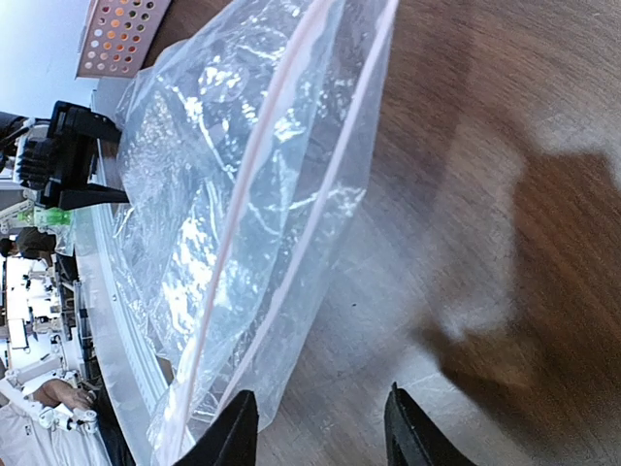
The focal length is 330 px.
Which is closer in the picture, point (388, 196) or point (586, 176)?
point (586, 176)

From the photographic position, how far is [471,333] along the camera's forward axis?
9.7 centimetres

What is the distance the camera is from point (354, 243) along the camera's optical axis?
129 mm

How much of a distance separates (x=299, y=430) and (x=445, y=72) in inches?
7.24

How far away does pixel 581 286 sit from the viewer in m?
0.072

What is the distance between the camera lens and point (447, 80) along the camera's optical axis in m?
0.097

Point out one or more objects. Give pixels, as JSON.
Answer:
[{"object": "thin pinkish zipper strip", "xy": [254, 165]}]

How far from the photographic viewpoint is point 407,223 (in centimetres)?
11.2

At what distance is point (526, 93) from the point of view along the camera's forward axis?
0.080 meters

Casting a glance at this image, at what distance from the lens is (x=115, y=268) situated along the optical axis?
1.375 ft

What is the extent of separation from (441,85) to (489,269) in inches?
2.46

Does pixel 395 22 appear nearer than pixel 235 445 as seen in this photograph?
No

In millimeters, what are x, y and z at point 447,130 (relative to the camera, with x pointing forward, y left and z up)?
(99, -44, 33)

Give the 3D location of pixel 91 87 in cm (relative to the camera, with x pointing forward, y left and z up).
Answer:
(67.8, 59.4, 38.0)

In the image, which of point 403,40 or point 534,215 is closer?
point 534,215

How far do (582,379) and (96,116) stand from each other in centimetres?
35.5

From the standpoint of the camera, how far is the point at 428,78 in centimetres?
10.2
